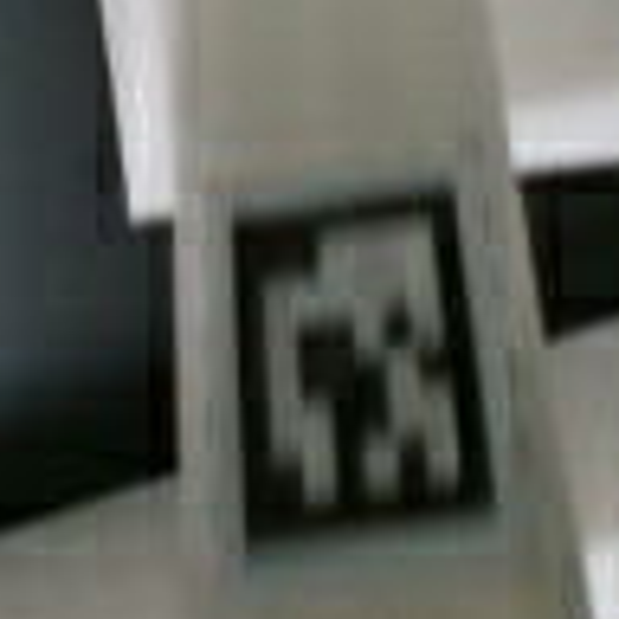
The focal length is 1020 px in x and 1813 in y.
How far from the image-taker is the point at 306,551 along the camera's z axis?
3.10 inches

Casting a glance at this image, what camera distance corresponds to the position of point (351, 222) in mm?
89

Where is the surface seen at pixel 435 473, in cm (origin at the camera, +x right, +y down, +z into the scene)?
(1.0, 0.7, 8.1)

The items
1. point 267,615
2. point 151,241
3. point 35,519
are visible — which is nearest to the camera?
point 267,615

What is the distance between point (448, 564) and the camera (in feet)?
0.256

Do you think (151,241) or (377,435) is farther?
(151,241)

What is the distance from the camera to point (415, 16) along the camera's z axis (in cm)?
9.7

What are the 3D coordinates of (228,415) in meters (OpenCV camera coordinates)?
(-0.007, 0.005, 0.083)

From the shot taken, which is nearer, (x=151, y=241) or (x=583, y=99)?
(x=583, y=99)

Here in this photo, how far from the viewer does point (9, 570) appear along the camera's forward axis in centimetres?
20.8

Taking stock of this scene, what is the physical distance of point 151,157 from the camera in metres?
0.136

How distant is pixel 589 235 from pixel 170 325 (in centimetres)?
7.9

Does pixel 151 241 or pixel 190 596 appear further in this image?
pixel 151 241

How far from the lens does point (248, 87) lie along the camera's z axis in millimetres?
95

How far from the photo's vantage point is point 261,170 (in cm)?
9.2

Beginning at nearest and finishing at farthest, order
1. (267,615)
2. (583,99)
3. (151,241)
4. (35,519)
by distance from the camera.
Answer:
(267,615)
(583,99)
(151,241)
(35,519)

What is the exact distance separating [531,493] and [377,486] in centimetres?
1.2

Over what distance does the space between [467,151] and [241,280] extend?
21mm

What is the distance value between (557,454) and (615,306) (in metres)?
0.123

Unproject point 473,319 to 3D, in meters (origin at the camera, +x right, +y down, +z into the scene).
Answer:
(0.014, 0.000, 0.086)

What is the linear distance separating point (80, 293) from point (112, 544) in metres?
0.033

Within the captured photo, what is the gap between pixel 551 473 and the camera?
80mm
